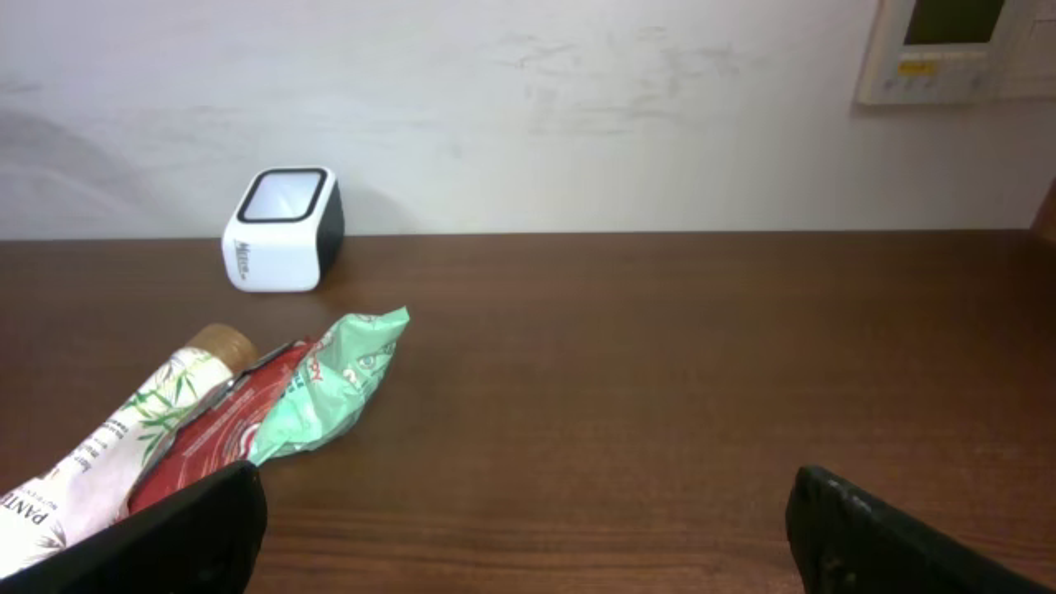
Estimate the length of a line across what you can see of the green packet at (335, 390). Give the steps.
Real size: about 5.0 cm
Opposite edges: (297, 366), (363, 407)
Size in pixels = sqrt((363 - 297)^2 + (407 - 366)^2) = 78 px
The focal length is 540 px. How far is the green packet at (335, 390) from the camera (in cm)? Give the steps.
Depth = focal length * real size / size in pixels = 540 * 5.0 / 78 = 34.6 cm
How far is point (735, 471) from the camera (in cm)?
31.5
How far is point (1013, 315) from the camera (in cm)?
45.7
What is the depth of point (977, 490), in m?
0.299
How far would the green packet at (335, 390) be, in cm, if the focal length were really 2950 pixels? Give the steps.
Depth = focal length * real size / size in pixels = 2950 * 5.0 / 78 = 189.1 cm
